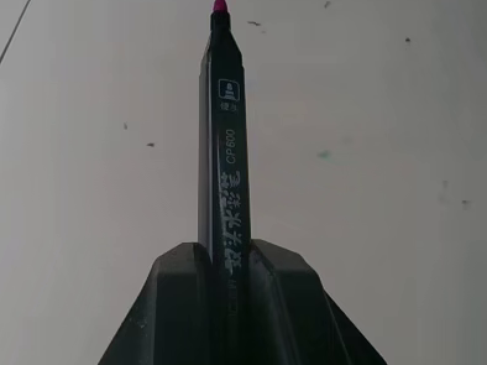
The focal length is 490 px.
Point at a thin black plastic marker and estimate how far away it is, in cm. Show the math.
Location: (224, 214)
Edges: (199, 237), (250, 235)
Size in the image = √((250 − 199)² + (237 − 235)²) = 51 px
Actual size ≈ 1.0 cm
Distance from the camera = focal length × actual size ÷ size in the image = 490 × 1.0 ÷ 51 = 9.6 cm
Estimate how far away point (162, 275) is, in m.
0.075
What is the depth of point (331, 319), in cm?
6.9
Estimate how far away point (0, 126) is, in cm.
27.1
